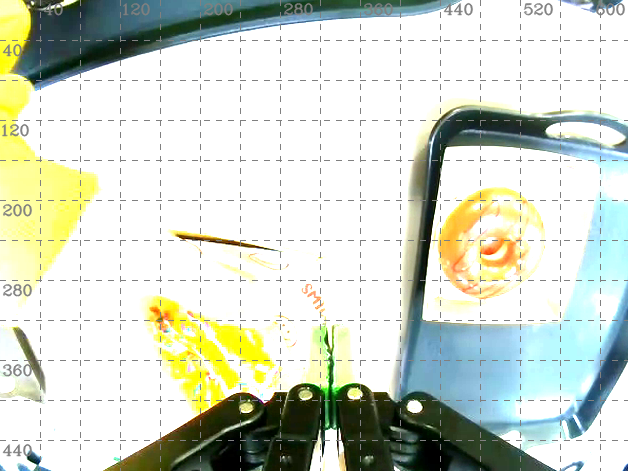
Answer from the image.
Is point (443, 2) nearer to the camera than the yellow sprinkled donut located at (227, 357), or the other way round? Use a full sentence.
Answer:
Of the two, the yellow sprinkled donut located at (227, 357) and point (443, 2), the one nearest the camera is the yellow sprinkled donut located at (227, 357).
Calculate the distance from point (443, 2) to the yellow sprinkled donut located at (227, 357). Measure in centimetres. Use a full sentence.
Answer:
The segment joining point (443, 2) and the yellow sprinkled donut located at (227, 357) has a length of 27.3 centimetres.
